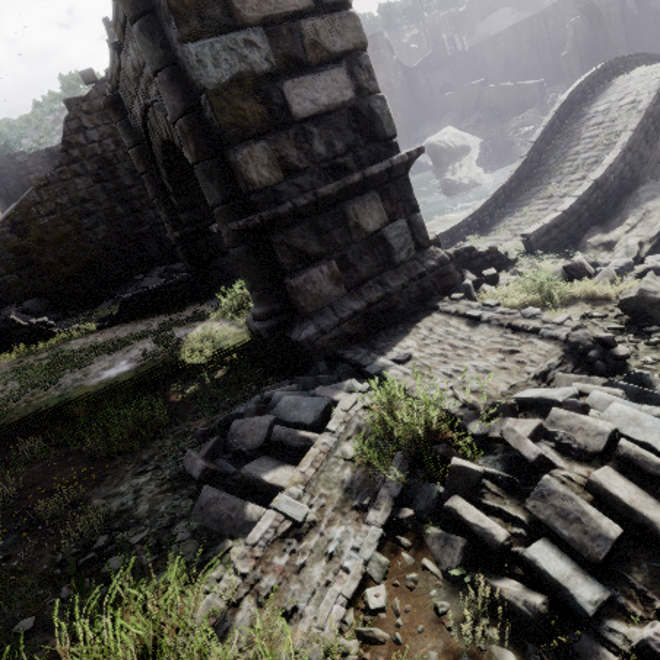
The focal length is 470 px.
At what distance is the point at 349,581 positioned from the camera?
11.2 ft

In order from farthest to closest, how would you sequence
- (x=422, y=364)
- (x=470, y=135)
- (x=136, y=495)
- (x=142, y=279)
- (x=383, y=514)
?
(x=470, y=135) → (x=142, y=279) → (x=422, y=364) → (x=136, y=495) → (x=383, y=514)

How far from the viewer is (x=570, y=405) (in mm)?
3970

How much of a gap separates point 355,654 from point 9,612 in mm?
2573

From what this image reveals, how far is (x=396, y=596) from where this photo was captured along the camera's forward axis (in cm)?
338

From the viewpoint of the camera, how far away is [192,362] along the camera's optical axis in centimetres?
767

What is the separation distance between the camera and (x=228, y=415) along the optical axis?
5.91m

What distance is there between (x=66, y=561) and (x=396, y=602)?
2.92 metres

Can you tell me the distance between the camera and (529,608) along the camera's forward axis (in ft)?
9.56

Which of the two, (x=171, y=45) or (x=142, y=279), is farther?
(x=142, y=279)

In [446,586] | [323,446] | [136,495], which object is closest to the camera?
[446,586]

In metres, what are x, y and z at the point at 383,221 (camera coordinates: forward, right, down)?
(6.99, 0.83, -1.68)

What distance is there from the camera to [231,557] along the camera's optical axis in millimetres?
3975

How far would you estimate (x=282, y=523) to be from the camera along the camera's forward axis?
3774 mm

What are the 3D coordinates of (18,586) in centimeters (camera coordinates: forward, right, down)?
(415, -253, 206)

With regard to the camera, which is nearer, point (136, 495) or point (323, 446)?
point (323, 446)

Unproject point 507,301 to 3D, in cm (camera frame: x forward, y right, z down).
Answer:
(719, 280, -46)

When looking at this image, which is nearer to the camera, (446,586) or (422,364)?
(446,586)

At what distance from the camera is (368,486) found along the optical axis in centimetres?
413

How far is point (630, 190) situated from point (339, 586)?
13724 mm

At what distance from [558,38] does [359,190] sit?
4801 centimetres

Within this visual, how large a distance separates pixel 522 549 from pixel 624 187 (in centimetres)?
1278

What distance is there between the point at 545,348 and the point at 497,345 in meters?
0.61
